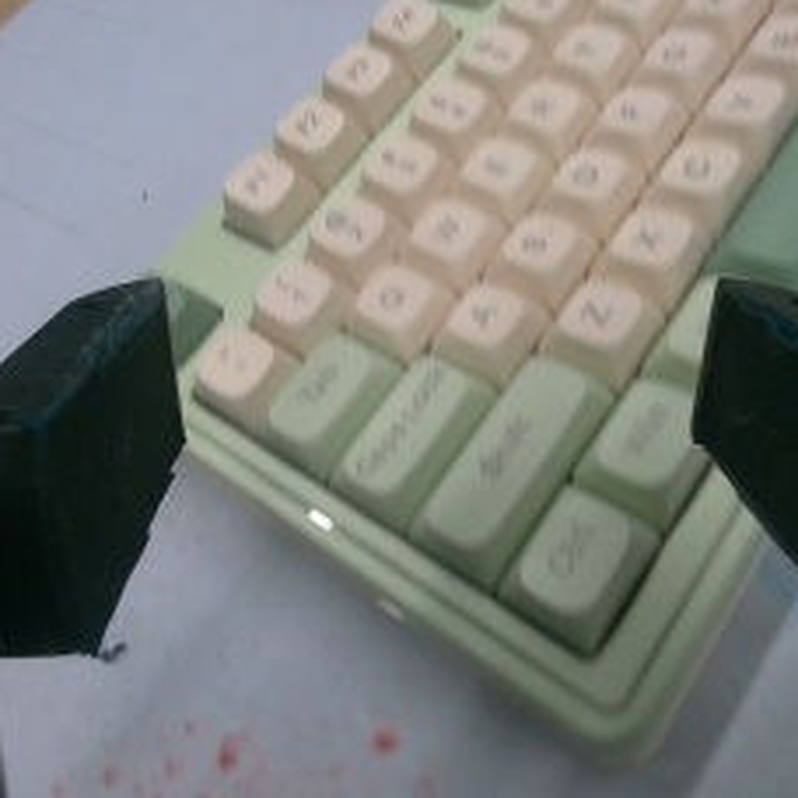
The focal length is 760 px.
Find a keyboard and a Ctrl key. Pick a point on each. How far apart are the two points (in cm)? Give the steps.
Keyboard: pixel (596, 131), depth ≈ 16.0 cm
Ctrl key: pixel (593, 547), depth ≈ 11.8 cm
Difference in the image plane ≈ 7.9 cm
Depth difference = 16.0 - 11.8 = 4.2 cm
Total distance = √(difference in the image plane² + depth difference²) = √(7.9² + 4.2²) = 8.9 cm
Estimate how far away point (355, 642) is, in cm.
15.2
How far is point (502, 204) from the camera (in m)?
0.158
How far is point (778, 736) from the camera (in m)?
0.122
